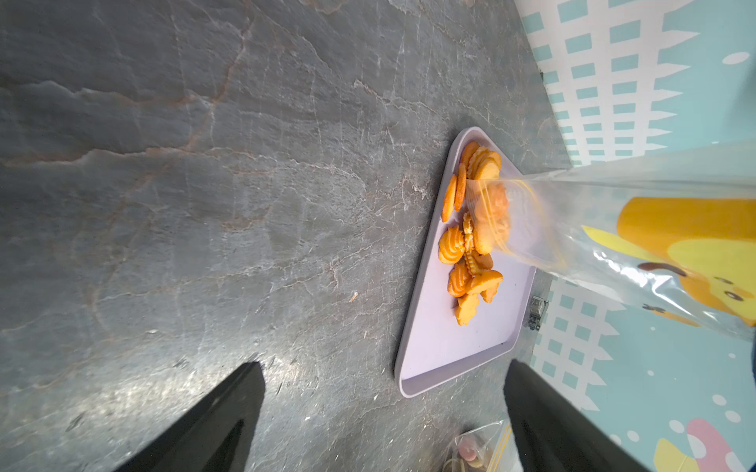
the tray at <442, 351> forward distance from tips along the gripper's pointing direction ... 16.6 cm
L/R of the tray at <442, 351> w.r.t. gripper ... right
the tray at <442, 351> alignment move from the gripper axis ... right by 7.6 cm, down by 18.7 cm
